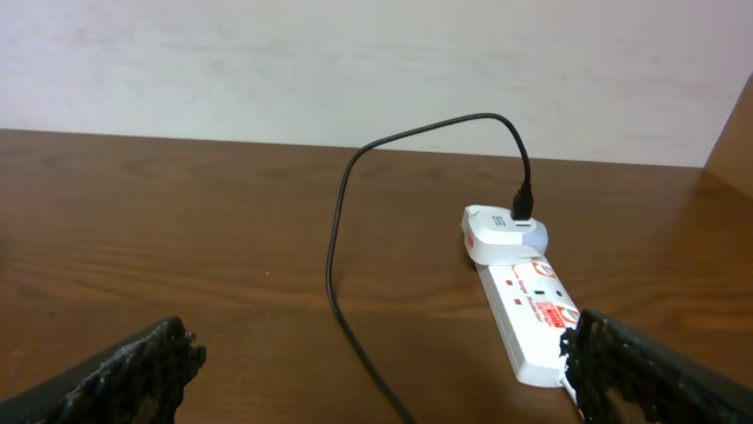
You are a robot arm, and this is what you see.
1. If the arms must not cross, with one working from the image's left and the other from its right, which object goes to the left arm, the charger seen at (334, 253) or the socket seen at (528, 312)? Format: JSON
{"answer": "the charger"}
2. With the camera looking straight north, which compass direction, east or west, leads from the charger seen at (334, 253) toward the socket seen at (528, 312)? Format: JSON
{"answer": "east"}
